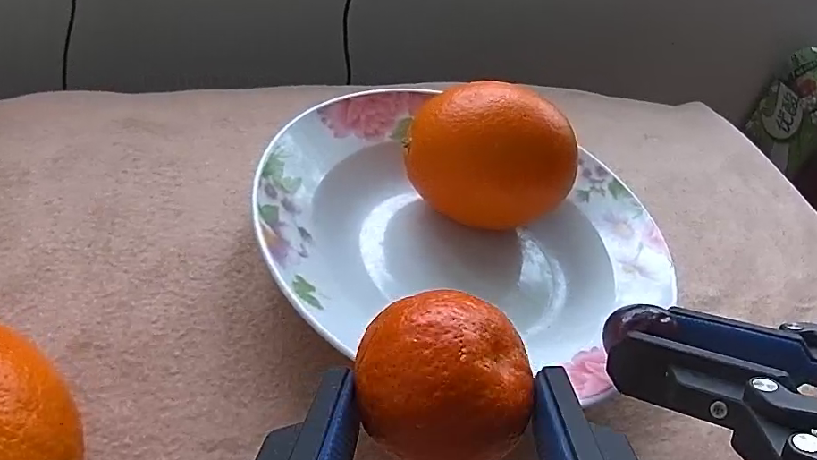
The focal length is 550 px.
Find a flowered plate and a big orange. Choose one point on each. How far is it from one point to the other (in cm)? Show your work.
Flowered plate: at (349, 240), depth ≈ 21.7 cm
Big orange: at (489, 147), depth ≈ 21.0 cm
Offset in the image plane ≈ 6.6 cm
Depth offset = 21.7 - 21.0 = 0.7 cm
Distance = √(offset in the image plane² + depth offset²) = √(6.6² + 0.7²) = 6.6 cm
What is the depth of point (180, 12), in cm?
35.5
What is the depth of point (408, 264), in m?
0.222
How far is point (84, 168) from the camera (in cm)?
20.9
